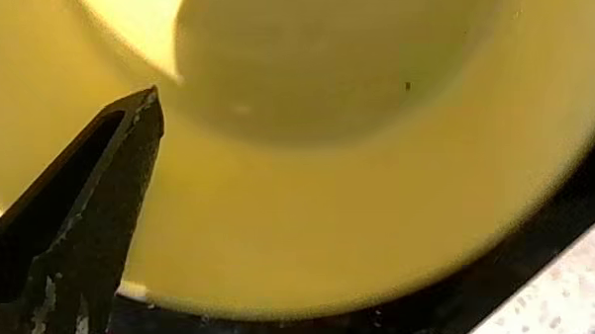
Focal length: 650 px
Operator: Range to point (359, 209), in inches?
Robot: approx. 5.6 in
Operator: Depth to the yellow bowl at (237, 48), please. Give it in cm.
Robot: approx. 15.5 cm
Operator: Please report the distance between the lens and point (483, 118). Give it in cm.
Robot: approx. 13.4 cm
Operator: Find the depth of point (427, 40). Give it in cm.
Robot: approx. 13.9 cm
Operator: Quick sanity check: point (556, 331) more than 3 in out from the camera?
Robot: yes
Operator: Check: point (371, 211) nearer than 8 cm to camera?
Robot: no
